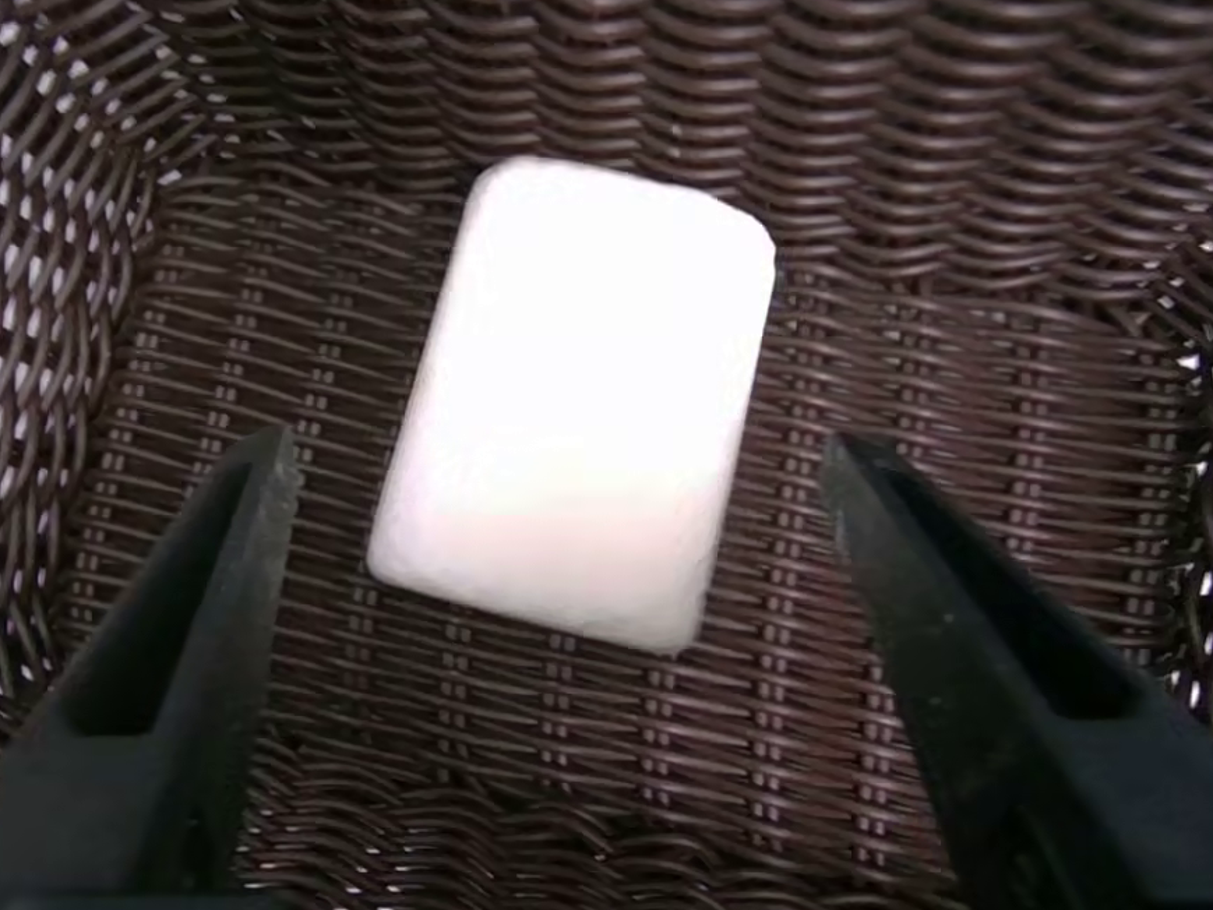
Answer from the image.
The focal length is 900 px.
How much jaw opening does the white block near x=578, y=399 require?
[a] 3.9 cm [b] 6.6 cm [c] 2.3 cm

b

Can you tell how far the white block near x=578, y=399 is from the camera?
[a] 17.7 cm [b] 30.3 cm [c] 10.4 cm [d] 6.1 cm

a

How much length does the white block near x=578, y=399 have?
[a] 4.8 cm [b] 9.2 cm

b

